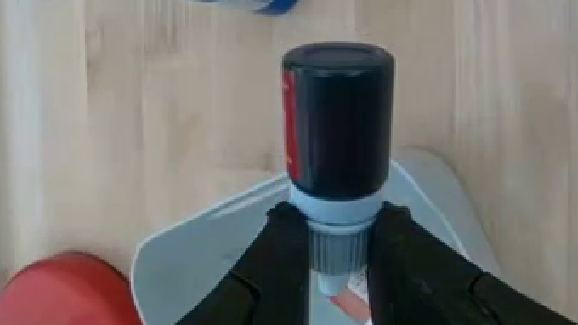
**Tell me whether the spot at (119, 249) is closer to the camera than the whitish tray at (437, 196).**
no

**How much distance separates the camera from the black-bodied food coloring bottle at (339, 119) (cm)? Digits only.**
8.7

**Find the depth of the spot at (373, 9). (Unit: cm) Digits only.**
25.7

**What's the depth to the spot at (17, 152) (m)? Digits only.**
0.387

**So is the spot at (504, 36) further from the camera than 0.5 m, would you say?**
no

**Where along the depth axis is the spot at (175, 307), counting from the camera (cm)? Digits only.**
24.7

